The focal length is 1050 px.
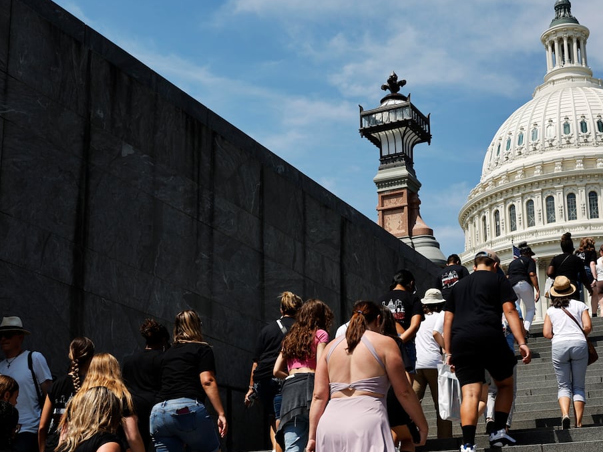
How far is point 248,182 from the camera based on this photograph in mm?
13887

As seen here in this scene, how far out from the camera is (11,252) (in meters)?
9.59

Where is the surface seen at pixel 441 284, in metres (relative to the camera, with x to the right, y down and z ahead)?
(1.85, 0.78, 14.02)

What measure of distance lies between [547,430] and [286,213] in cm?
638

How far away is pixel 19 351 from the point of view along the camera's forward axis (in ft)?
26.6

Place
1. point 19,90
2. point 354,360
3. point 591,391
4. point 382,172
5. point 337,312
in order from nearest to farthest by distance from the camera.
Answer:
point 354,360
point 19,90
point 591,391
point 337,312
point 382,172

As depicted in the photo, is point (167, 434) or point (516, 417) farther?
point (516, 417)

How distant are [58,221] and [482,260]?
417 cm

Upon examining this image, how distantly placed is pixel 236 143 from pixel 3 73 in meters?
4.40

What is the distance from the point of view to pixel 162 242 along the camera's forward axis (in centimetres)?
1191

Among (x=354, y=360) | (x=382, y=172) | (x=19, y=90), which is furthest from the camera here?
(x=382, y=172)

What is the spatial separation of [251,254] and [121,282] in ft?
9.64

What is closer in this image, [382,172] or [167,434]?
[167,434]

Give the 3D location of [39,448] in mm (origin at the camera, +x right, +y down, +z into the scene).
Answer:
(-1842, 1566, 7349)

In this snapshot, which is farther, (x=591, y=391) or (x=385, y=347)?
(x=591, y=391)

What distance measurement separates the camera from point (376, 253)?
1782 centimetres

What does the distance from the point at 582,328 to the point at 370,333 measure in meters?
4.26

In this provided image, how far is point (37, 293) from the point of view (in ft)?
32.3

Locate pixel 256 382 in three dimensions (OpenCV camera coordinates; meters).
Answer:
(-0.38, 1.30, 8.74)

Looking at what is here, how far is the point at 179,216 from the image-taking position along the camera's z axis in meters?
12.3

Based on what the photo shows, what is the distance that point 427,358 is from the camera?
1013 cm

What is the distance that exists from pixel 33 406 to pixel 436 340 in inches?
159

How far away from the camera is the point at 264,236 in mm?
14140
